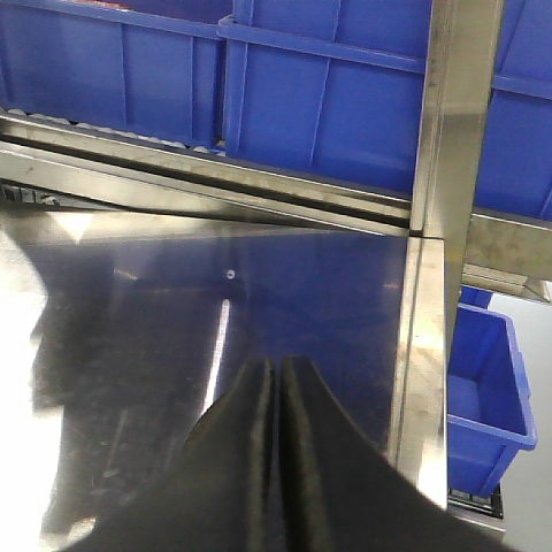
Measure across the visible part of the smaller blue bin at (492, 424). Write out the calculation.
Actual size ≈ 38.4 cm
Edge pixels: (492, 313), (492, 491)
Size in pixels = 491 - 313 = 178 px
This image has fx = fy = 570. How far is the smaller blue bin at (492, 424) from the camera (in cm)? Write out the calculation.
Distance from the camera = focal length × actual size / size in pixels = 570 × 38.4 / 178 = 123.0 cm
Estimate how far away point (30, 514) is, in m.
0.351
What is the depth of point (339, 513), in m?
0.065
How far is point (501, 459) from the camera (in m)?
1.048
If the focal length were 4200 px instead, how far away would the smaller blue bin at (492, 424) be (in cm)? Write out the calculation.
Distance from the camera = focal length × actual size / size in pixels = 4200 × 38.4 / 178 = 906.1 cm
